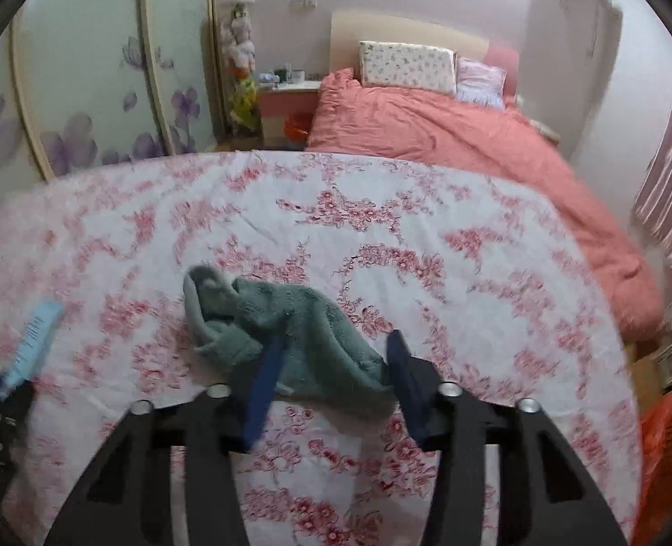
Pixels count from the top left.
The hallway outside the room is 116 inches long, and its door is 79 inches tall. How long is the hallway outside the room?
116 inches
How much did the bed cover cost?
The photo doesn't show what it cost, so I can't tell.
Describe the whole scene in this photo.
A crumpled grey-green cloth lies on a surface covered with a white fabric with a red floral pattern, with dark gripper fingers in the foreground. Behind it is a bed with a coral-pink cover and pillows, next to a small desk. On the left are pale panels decorated with purple flowers.
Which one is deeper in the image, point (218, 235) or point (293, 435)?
Farther: point (218, 235)
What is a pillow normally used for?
Resting the head on
